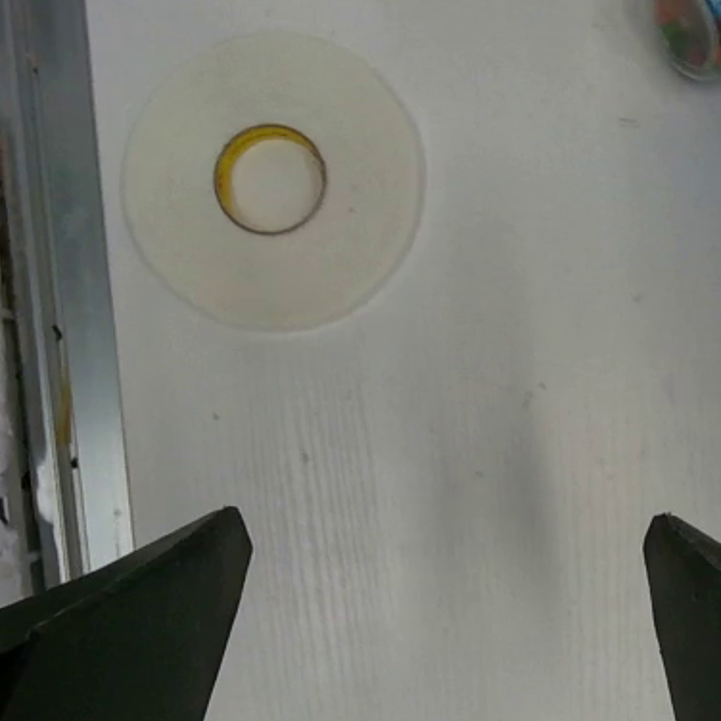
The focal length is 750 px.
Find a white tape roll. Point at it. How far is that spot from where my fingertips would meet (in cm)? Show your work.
Where the fingertips would meet: at (444, 530), depth: about 14.9 cm
White tape roll: at (273, 177), depth: about 28.4 cm
Ahead = object depth - fingertip depth = 28.4 - 14.9 = 13.5 cm
Right of the fingertips: about -7.1 cm
Down from the fingertips: about -11.9 cm
Straight-line distance = sqrt(ahead^2 + right^2 + down^2) = sqrt(13.5^2 + (-7.1)^2 + (-11.9)^2) = 19.3 cm
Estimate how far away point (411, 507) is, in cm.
28.5
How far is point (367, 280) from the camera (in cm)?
28.4
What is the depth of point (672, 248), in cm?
28.1
